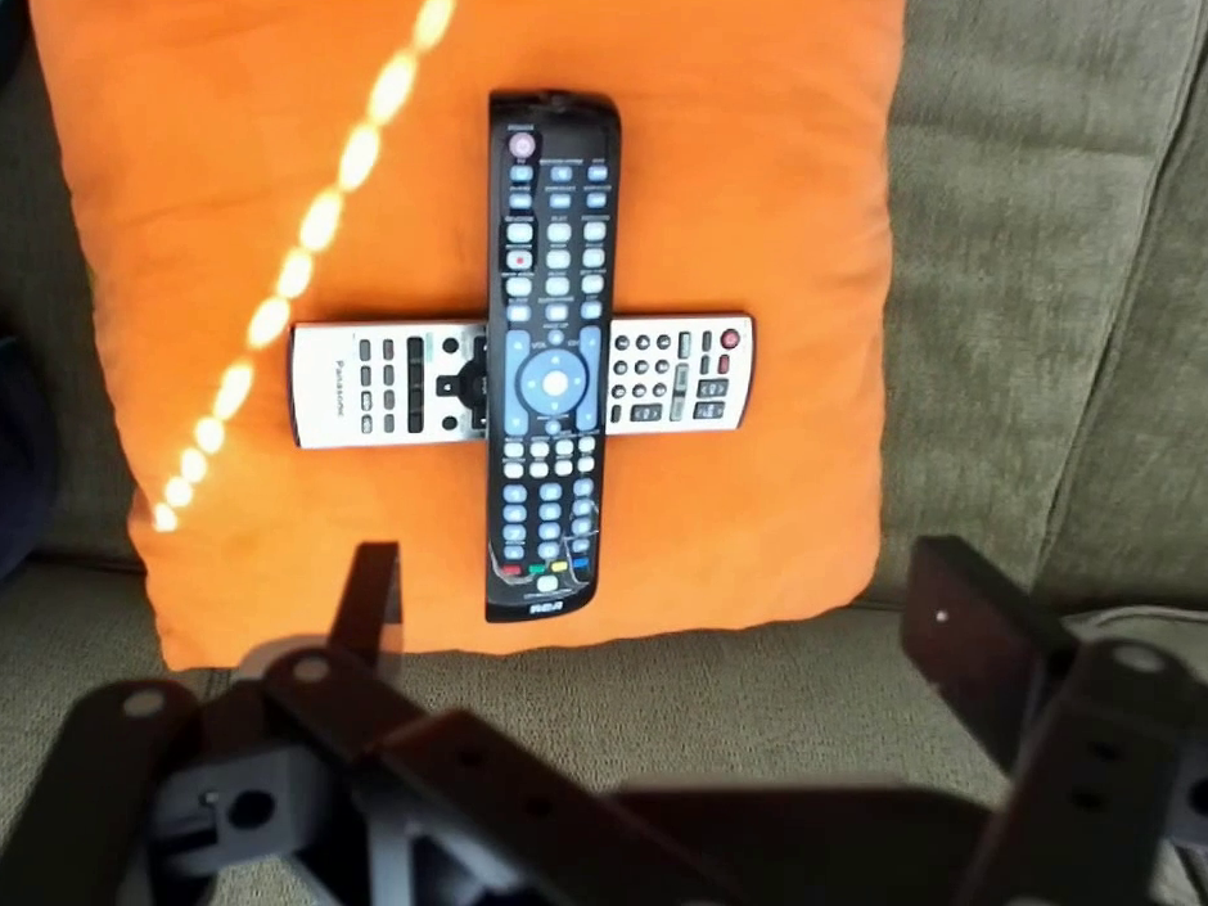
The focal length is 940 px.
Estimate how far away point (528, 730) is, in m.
0.506
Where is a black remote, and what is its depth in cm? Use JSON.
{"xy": [553, 130], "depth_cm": 31.3}
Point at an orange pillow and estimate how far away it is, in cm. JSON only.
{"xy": [210, 75], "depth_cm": 35.6}
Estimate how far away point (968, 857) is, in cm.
8.5
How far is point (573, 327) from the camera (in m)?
0.336
